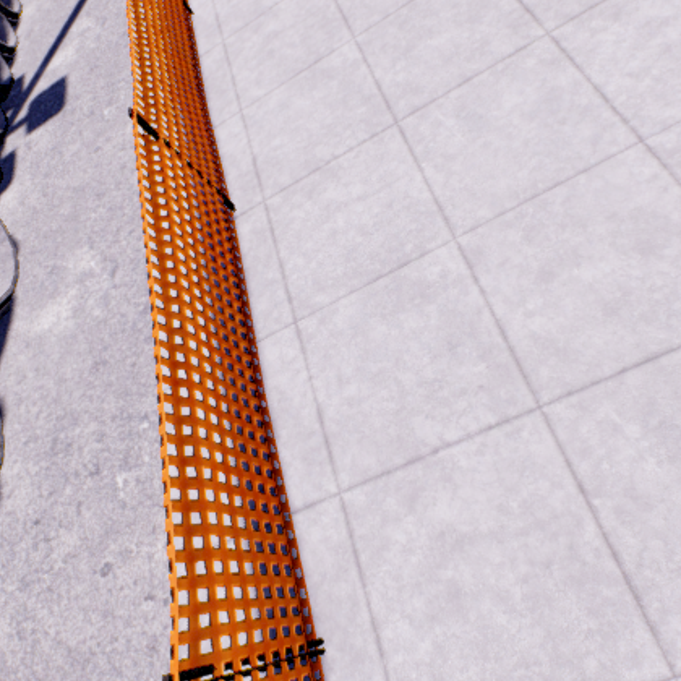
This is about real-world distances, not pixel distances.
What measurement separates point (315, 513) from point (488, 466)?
1.07m

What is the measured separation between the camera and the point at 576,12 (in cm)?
360

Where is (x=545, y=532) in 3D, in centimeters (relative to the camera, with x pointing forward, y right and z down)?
(252, 102, 94)

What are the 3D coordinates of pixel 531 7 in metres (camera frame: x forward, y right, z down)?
(3.81, 1.47, -2.55)

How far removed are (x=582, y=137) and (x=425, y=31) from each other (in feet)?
6.05

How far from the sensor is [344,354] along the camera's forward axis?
343cm

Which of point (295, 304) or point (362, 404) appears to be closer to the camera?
point (362, 404)

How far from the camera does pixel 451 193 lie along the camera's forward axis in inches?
138

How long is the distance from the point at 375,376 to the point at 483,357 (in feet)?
2.26

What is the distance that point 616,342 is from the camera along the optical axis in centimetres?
268

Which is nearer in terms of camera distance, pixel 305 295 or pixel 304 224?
pixel 305 295

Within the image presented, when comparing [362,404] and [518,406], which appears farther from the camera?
[362,404]

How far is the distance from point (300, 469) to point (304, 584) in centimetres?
64

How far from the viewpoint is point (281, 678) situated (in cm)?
239

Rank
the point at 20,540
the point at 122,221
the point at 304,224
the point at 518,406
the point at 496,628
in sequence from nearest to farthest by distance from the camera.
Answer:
the point at 496,628 < the point at 518,406 < the point at 304,224 < the point at 20,540 < the point at 122,221

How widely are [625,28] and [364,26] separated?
7.38ft

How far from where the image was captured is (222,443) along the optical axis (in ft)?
9.15

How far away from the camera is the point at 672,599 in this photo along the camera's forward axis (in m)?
2.21

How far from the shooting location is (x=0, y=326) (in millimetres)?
5685

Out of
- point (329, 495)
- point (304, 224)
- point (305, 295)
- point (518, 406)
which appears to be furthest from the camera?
point (304, 224)

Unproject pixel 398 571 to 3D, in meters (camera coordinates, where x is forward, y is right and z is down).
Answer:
(2.78, 0.32, 1.22)

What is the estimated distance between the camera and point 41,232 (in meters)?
6.06

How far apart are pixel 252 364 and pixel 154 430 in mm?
1128
